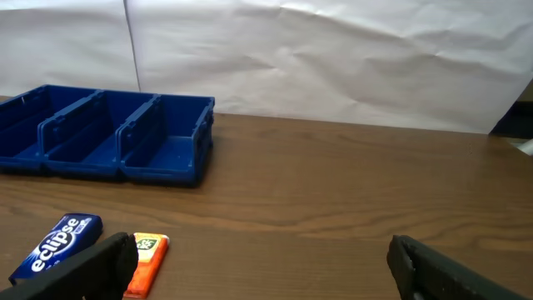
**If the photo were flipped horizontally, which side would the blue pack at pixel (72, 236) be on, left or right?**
Right

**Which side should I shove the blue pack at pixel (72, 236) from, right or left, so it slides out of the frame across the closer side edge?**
Right

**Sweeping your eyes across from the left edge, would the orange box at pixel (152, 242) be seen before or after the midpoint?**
Before

